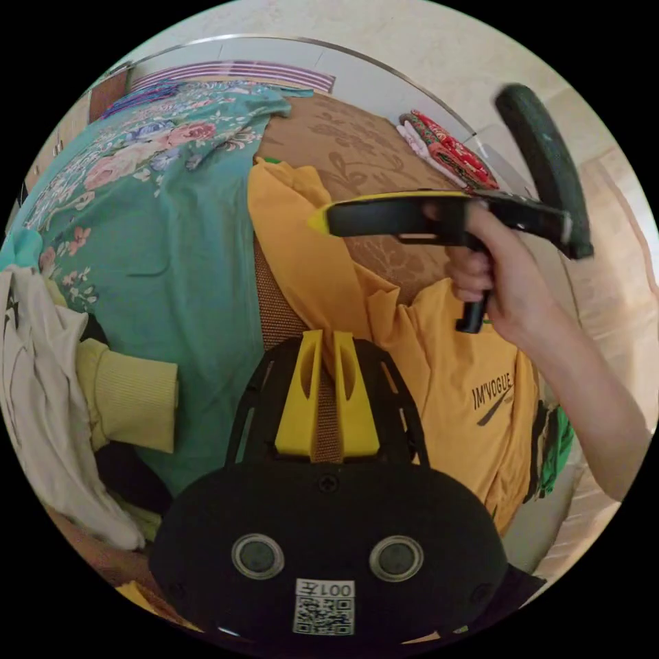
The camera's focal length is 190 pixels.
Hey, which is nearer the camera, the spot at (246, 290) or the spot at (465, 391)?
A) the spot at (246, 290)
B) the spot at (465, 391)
A)
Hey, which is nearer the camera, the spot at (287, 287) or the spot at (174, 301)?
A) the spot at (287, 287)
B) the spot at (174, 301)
B)
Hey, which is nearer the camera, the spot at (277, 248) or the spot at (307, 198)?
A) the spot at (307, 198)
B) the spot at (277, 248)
B)
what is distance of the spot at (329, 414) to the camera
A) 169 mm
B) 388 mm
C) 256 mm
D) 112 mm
A)
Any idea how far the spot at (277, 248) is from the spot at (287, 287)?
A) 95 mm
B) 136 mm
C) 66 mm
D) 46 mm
D)
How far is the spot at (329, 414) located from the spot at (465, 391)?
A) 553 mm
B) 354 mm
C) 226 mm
C)
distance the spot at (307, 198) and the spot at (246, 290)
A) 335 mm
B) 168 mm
B)
